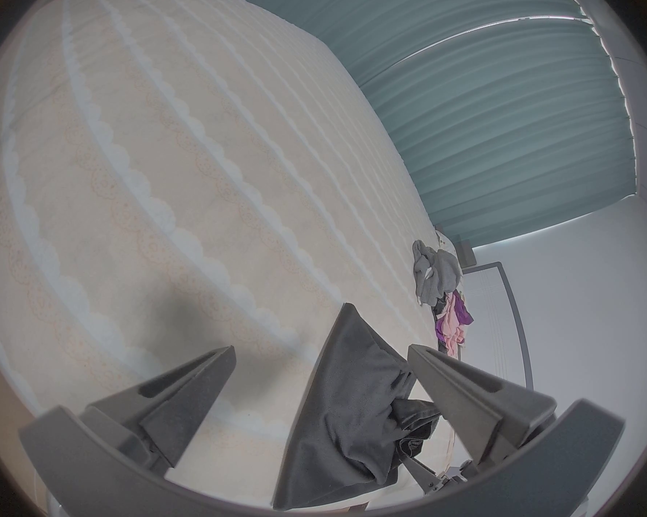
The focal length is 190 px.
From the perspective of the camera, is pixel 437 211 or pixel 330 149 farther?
pixel 437 211

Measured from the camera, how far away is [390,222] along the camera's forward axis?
450 mm

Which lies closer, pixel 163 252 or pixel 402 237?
pixel 163 252

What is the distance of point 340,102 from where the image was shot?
0.452 metres

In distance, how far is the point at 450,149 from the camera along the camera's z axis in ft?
3.692

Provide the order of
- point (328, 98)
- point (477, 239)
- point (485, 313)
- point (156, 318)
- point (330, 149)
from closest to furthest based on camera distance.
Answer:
point (156, 318) < point (330, 149) < point (328, 98) < point (485, 313) < point (477, 239)

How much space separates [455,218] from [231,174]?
1.843 m

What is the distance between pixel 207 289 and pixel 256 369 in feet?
0.231

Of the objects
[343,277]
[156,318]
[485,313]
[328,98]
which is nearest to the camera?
[156,318]

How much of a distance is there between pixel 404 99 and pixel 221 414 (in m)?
1.681

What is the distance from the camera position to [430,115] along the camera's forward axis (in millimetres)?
1034

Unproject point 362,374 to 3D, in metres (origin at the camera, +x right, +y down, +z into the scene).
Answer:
(0.047, 0.140, 0.203)

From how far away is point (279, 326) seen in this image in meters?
0.154

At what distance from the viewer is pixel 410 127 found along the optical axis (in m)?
1.146

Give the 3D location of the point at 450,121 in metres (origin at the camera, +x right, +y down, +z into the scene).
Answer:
(0.906, -0.972, 0.997)

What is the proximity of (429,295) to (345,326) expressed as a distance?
36.4cm

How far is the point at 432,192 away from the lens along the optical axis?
1.403m

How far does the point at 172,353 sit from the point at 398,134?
1.642 meters

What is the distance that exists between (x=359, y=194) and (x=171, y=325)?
0.344 m

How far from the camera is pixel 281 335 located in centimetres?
15.3

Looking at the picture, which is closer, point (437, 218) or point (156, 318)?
point (156, 318)

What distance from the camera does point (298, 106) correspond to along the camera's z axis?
0.268 m

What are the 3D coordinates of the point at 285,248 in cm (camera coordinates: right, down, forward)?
(-3.7, -1.0, 18.1)
